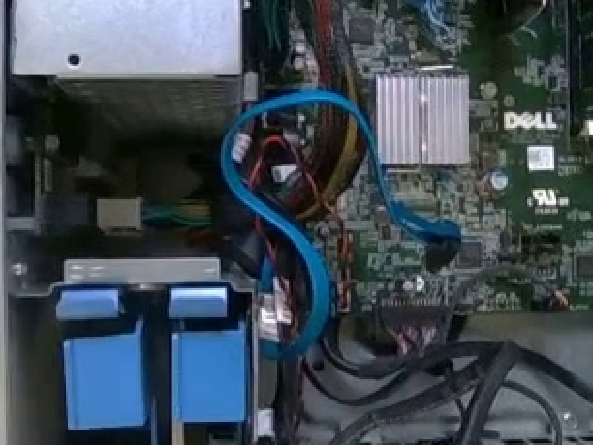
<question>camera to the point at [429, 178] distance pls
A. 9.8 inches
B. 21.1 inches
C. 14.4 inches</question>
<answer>C.</answer>
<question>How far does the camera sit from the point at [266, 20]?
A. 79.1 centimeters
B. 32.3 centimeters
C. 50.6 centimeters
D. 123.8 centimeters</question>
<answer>B.</answer>
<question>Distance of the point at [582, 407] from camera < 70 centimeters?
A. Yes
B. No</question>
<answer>A.</answer>
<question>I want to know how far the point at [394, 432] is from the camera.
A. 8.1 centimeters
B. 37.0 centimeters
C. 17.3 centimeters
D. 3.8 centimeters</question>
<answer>B.</answer>
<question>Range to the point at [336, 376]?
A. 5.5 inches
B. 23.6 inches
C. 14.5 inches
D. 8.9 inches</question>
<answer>C.</answer>
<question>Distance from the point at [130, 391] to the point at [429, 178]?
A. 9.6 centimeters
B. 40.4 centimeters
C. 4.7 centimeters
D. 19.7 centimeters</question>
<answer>D.</answer>
